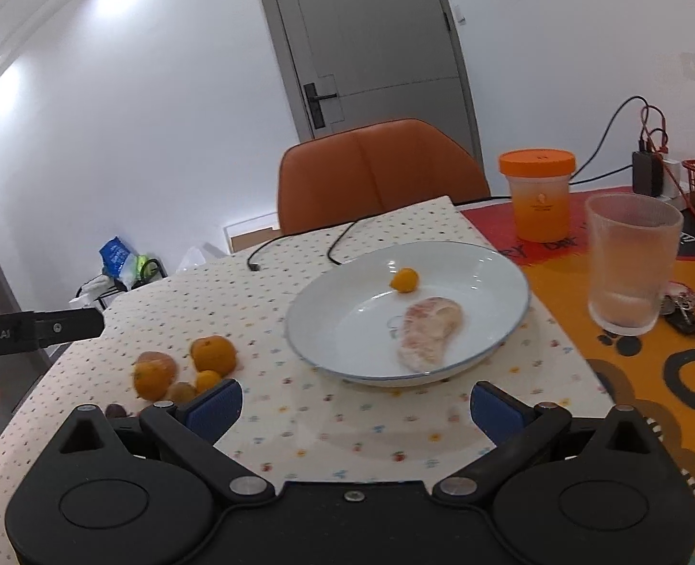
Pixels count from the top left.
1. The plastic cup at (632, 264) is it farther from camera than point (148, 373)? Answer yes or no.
No.
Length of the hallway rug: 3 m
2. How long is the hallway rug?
3 m
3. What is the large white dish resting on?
a table with a spotted cover
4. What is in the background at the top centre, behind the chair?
It is a grey door with a dark handle.
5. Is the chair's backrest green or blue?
Brown
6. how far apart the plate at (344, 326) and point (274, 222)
About 158.5 cm.
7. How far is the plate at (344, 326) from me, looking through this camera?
Approximately 33.6 cm.
